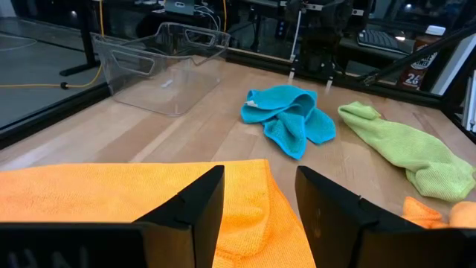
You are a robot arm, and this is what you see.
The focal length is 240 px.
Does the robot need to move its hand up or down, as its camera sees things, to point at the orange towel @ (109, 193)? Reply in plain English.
Looks like down.
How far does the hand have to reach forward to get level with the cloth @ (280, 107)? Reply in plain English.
Around 34.1 centimetres to go.
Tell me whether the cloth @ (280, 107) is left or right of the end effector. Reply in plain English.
For the cloth @ (280, 107), it's right.
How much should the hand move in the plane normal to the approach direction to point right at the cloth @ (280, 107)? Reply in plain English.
The sideways and vertical offset from the gripper's axis to the cloth @ (280, 107) is 6.2 centimetres to the right and 4.7 centimetres down.
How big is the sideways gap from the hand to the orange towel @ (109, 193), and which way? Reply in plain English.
For the orange towel @ (109, 193): 15.4 centimetres to the left.
